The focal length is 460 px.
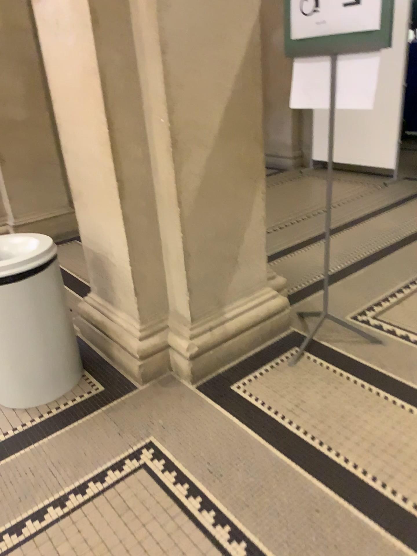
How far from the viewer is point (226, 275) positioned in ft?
7.62

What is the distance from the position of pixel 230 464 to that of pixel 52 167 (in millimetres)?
3384

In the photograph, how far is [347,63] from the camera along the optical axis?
76.5 inches

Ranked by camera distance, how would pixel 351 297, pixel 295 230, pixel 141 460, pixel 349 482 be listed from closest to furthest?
pixel 349 482, pixel 141 460, pixel 351 297, pixel 295 230

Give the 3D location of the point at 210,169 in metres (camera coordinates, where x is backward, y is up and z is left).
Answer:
(-2.07, 0.48, -0.01)

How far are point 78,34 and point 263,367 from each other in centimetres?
172

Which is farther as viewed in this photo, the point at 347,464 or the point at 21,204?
the point at 21,204

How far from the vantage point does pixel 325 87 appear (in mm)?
2055

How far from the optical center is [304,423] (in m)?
1.98

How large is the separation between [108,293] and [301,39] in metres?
1.56

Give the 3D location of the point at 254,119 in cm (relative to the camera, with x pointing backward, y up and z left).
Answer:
(-214, 73, -21)

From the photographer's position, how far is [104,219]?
7.21ft

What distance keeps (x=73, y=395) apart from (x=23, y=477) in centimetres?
51

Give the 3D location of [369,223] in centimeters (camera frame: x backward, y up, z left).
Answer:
(-420, 48, -145)

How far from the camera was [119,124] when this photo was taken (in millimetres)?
1916

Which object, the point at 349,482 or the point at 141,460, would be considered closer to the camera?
the point at 349,482

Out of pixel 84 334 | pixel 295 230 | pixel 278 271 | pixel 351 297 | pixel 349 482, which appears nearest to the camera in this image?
pixel 349 482

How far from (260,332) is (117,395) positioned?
82 cm

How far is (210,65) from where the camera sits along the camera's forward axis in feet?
6.30

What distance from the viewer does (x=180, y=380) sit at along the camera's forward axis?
7.54 feet

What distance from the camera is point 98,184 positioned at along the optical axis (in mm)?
2139

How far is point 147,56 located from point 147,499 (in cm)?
169

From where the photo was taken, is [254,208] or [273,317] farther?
[273,317]
